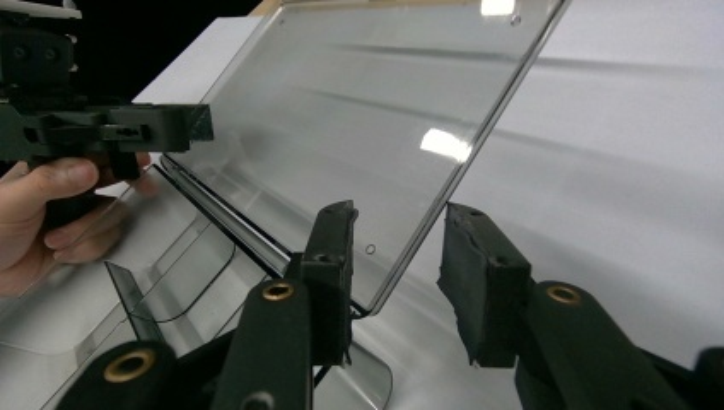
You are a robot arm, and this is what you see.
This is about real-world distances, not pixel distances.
Compute the norm of the vector from pixel (171,291) to pixel (509,356). approx. 7.7 inches
Compute the norm of the vector from pixel (496,55) to pixel (67,60). approx. 11.1 inches
Compute the norm of the vector from pixel (347,238) to pixel (306,187). approx. 5.4 inches
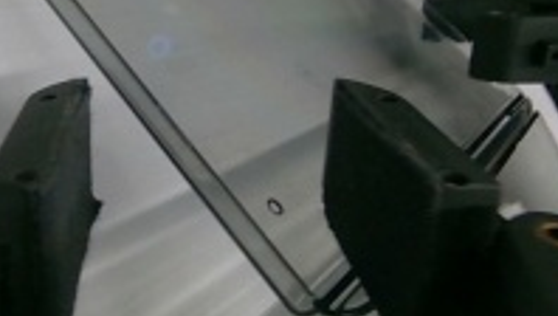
Compute the norm of the vector from pixel (410,181) to pixel (212,269). approx. 2.9 inches
Compute the norm of the vector from pixel (49,207) to pixel (184,215). approx. 2.9 inches
Compute the norm of the vector from pixel (88,275) to pixel (536,232). approx. 3.0 inches
